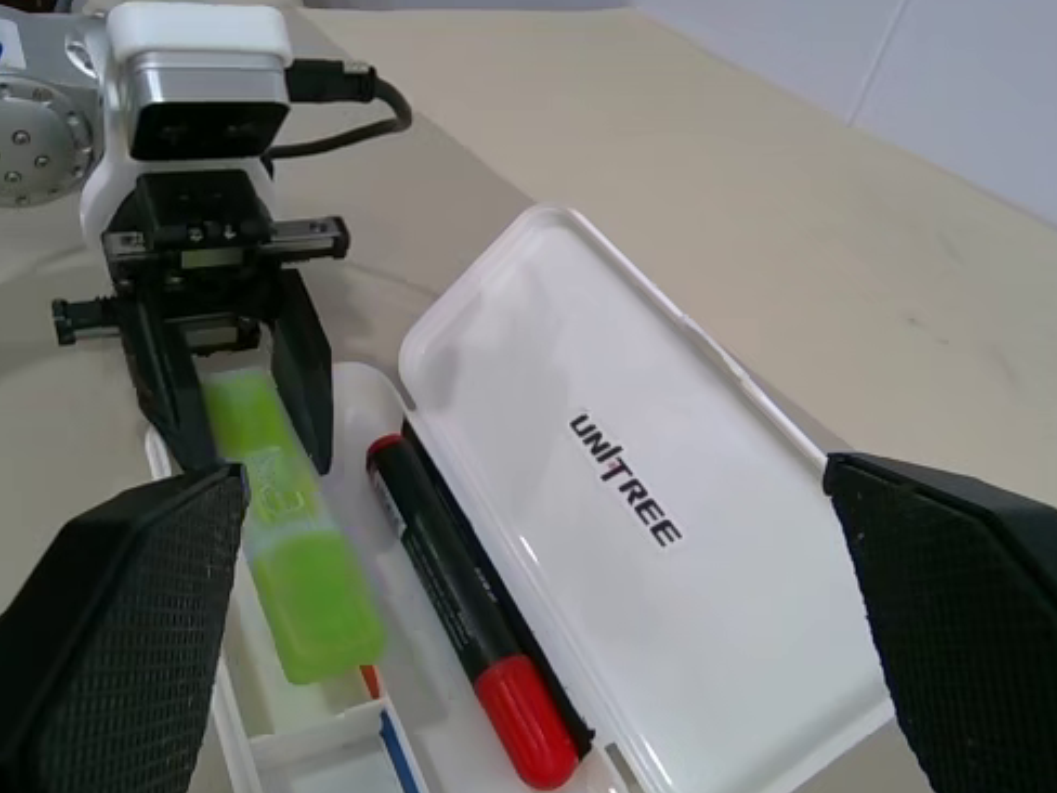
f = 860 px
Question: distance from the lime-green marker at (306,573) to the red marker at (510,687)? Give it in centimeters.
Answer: The distance is about 6.5 centimeters.

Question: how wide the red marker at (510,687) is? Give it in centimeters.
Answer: About 1.6 centimeters.

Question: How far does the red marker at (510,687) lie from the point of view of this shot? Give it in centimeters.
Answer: The camera is 23.6 centimeters from the red marker at (510,687).

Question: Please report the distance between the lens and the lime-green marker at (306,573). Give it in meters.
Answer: Looks like 0.238 meters.

